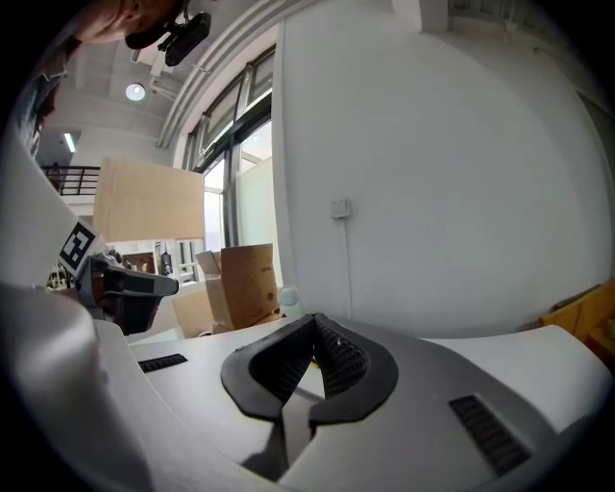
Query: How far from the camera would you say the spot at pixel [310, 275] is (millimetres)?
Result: Measured from the camera, the spot at pixel [310, 275] is 722 mm away.
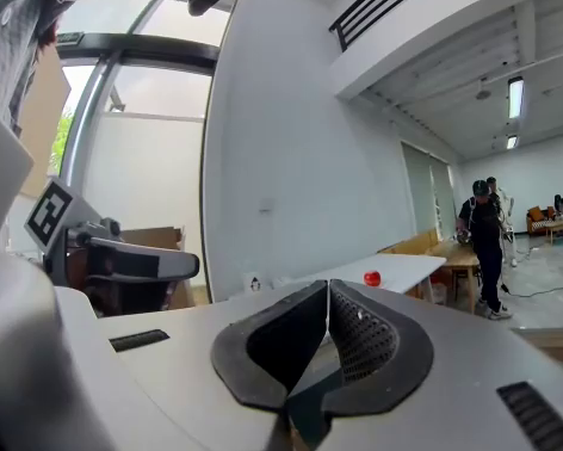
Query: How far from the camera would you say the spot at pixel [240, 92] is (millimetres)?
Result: Measured from the camera, the spot at pixel [240, 92] is 1121 mm away.
